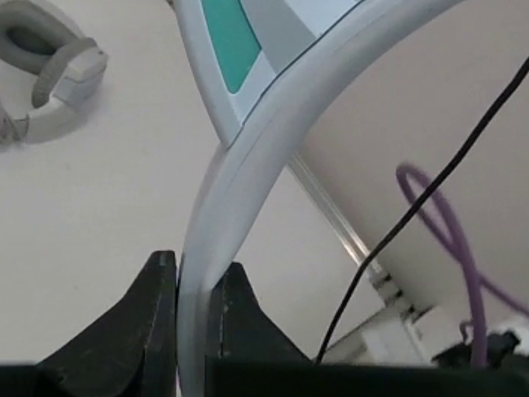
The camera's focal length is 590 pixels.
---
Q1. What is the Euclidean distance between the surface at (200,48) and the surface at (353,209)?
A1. 34.5 inches

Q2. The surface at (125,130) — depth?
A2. 30.2 inches

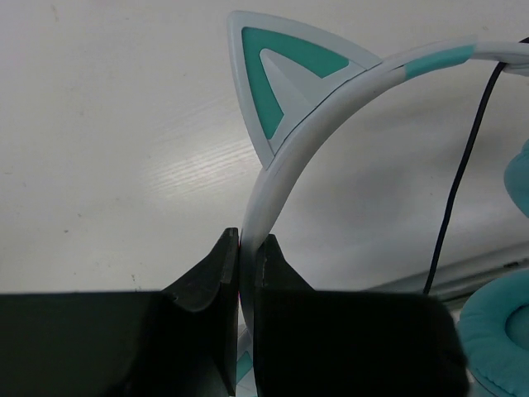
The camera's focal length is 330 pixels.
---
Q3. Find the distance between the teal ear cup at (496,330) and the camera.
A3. 6.0 inches

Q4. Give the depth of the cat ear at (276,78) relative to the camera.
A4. 4.3 inches

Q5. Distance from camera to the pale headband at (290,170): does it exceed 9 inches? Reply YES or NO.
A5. NO

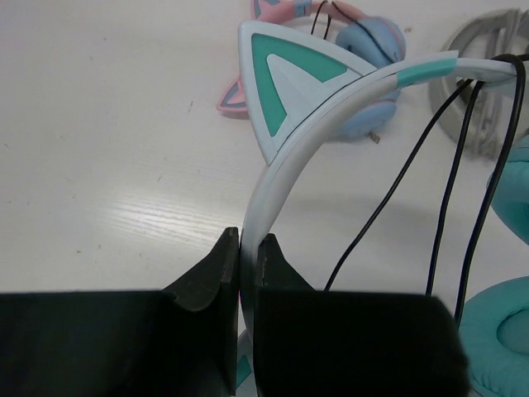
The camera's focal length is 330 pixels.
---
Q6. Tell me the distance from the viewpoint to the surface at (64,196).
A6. 15.9 inches

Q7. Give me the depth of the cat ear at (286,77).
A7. 4.6 inches

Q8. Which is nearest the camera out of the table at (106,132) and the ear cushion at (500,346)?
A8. The ear cushion

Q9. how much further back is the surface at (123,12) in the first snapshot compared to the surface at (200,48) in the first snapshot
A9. 31.6 inches

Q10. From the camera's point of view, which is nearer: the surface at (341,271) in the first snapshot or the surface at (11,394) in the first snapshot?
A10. The surface at (11,394) in the first snapshot

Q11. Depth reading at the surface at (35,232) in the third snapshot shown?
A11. 15.5 inches

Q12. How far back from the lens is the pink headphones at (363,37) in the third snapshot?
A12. 14.4 inches

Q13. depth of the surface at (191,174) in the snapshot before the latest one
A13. 13.1 inches

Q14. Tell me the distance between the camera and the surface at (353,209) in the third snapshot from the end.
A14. 38.2 inches

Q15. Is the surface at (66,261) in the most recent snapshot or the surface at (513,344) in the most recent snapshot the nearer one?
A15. The surface at (513,344) in the most recent snapshot

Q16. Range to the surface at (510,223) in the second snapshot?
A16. 11.7 inches

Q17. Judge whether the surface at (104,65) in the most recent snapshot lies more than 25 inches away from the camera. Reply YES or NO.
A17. NO

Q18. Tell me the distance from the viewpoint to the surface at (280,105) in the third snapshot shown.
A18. 4.6 inches

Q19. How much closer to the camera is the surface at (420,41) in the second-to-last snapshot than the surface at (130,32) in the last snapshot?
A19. 6.1 inches

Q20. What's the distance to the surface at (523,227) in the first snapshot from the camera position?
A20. 31.6 inches

